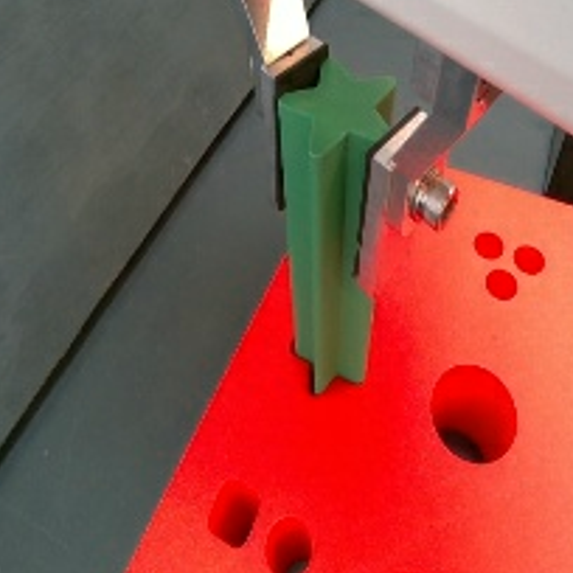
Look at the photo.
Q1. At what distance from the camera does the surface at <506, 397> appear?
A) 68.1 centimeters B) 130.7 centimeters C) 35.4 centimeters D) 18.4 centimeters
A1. D

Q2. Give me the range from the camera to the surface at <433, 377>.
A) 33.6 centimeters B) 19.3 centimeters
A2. B

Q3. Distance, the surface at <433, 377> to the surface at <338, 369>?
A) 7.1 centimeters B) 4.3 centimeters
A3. B

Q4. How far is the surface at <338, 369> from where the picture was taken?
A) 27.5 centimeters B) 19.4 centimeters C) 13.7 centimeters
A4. B

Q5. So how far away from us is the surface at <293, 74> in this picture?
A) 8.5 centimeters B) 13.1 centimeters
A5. B

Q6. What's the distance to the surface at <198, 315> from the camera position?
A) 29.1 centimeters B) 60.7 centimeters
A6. A

